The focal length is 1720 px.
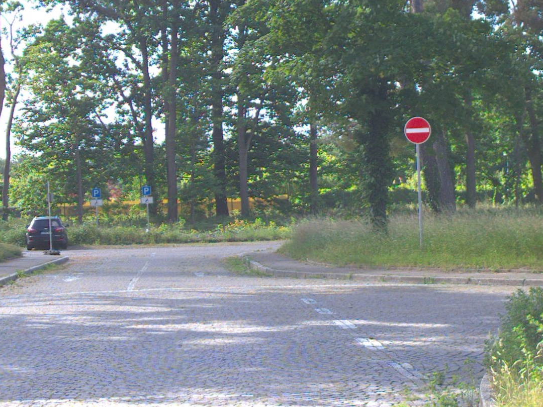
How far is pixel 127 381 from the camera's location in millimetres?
15019

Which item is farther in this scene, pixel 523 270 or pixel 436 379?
pixel 523 270

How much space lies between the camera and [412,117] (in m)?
43.9

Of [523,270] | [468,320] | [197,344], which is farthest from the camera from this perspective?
[523,270]

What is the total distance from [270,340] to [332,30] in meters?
23.8

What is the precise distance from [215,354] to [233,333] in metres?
2.81

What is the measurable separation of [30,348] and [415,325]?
494cm

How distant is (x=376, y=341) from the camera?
61.9 feet

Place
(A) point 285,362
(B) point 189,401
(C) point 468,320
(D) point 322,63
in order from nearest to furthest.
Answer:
(B) point 189,401
(A) point 285,362
(C) point 468,320
(D) point 322,63

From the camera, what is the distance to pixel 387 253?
40.4m

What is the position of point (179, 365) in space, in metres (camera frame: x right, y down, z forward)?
(-0.88, 1.53, 16.39)

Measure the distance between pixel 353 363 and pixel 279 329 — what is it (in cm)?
408

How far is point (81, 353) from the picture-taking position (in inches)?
703

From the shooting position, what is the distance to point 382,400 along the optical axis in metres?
13.3

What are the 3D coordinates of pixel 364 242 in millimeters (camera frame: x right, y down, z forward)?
(2343, 984, 43429)

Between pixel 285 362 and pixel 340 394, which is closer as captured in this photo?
pixel 340 394

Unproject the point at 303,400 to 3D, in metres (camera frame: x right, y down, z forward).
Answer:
(0.25, 1.51, 13.26)

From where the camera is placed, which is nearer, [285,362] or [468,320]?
[285,362]

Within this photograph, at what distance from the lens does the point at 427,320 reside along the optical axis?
2187cm

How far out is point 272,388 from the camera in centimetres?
1422

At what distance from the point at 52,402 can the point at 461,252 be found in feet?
79.8

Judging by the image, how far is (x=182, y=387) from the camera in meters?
14.4

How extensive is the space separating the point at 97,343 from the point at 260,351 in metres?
2.35
